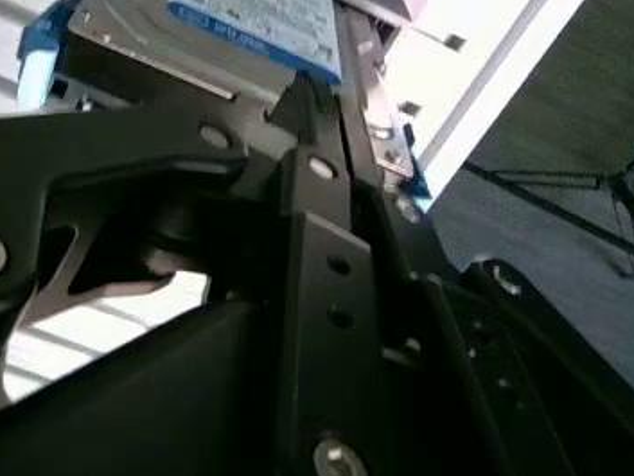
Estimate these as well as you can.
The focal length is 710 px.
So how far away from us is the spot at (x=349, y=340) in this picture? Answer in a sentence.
Seen from the camera, the spot at (x=349, y=340) lies at a depth of 8.3 cm.
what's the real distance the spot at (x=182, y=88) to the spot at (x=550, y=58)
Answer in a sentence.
The vector from the spot at (x=182, y=88) to the spot at (x=550, y=58) has a length of 112.3 cm.
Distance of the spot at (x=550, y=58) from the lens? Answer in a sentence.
The scene depth at the spot at (x=550, y=58) is 118.5 cm.
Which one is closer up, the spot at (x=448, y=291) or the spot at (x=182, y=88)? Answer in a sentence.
Comparing the spot at (x=448, y=291) with the spot at (x=182, y=88), the nearer to the camera is the spot at (x=448, y=291).
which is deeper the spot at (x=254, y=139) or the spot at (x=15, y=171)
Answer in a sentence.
Between the spot at (x=254, y=139) and the spot at (x=15, y=171), the more distant from the lens is the spot at (x=254, y=139).
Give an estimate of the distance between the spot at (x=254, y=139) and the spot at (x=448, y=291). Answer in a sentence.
The estimated distance from the spot at (x=448, y=291) to the spot at (x=254, y=139) is 4.9 cm.
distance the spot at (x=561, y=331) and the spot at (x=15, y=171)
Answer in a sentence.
The real-world distance between the spot at (x=561, y=331) and the spot at (x=15, y=171) is approximately 8.3 cm.
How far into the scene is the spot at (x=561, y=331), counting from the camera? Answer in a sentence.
By my estimate, the spot at (x=561, y=331) is 11.4 cm from the camera.
